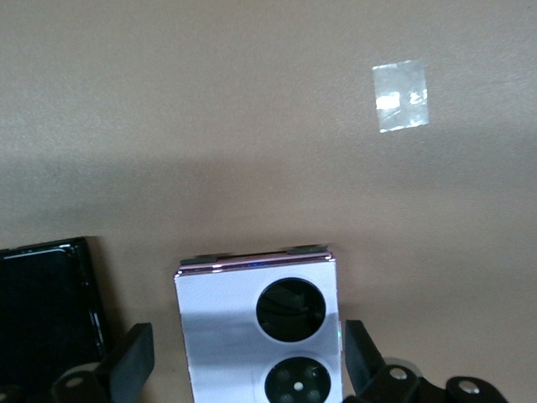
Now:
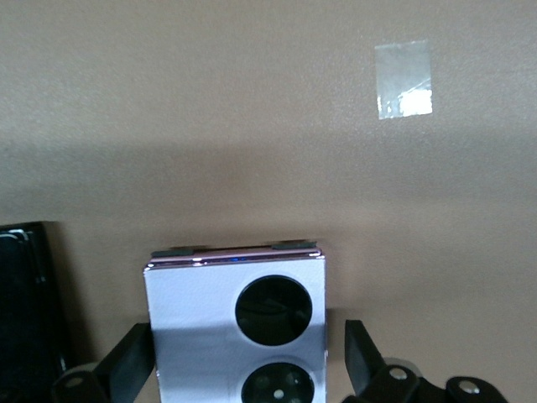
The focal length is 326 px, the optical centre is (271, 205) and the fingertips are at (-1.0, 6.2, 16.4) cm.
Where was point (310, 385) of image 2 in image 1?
[327, 378]
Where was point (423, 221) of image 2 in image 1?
[426, 223]
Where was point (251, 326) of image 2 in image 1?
[270, 324]
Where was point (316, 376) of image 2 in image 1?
[332, 369]
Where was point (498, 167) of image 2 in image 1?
[496, 170]
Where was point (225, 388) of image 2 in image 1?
[249, 381]
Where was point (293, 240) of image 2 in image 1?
[306, 245]
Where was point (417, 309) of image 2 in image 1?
[425, 306]
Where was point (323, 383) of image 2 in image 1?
[339, 376]
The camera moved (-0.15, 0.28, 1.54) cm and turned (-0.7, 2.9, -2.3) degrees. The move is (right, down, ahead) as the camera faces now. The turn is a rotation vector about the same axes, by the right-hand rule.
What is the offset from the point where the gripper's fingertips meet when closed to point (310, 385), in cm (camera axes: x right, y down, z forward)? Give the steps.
Match in image 1: (327, 378)
Lens distortion: small
With the camera's turn undone = (327, 378) rotated by (0.7, -2.9, 2.3) degrees = (303, 374)
Shift in y = 374 − 385 = -11 px
Pixels from centre = 374 − 205 = 169 px
Depth = (focal length × move down − pixels from centre × move ahead) ÷ shift = (326 × 0.28 − 169 × 1.54) ÷ (-11) = (91.28 − 260.26) ÷ (-11) = -168.98 ÷ (-11) = 15.4 cm
Right of the camera = (x − centre x) × depth ÷ focal length = (310 − 271) × 15.4 ÷ 326 = 1.8 cm
Down from the camera = (y − centre y) × depth ÷ focal length = (385 − 205) × 15.4 ÷ 326 = 8.5 cm
Offset = (right, down, depth) − fingertips = (1.8, 8.5, 15.4) − (-1.0, 6.2, 16.4) = (2.8, 2.3, -1.0) cm
Between the fingers? no
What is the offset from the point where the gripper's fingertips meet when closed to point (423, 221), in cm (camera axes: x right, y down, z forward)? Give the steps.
Match in image 1: (426, 223)
Lens distortion: small
With the camera's turn undone = (426, 223) rotated by (0.7, -2.9, 2.3) degrees = (405, 224)
Shift in x = 405 − 423 = -18 px
Pixels from centre = 405 − 271 = 134 px
Depth = (focal length × move right − pixels from centre × move ahead) ÷ shift = (326 × (-0.15) − 134 × 1.54) ÷ (-18) = (-48.9 − 206.36) ÷ (-18) = -255.26 ÷ (-18) = 14.2 cm
Right of the camera = (x − centre x) × depth ÷ focal length = (423 − 271) × 14.2 ÷ 326 = 6.6 cm
Down from the camera = (y − centre y) × depth ÷ focal length = (221 − 205) × 14.2 ÷ 326 = 0.7 cm
Offset = (right, down, depth) − fingertips = (6.6, 0.7, 14.2) − (-1.0, 6.2, 16.4) = (7.6, -5.5, -2.2) cm
Between the fingers? no
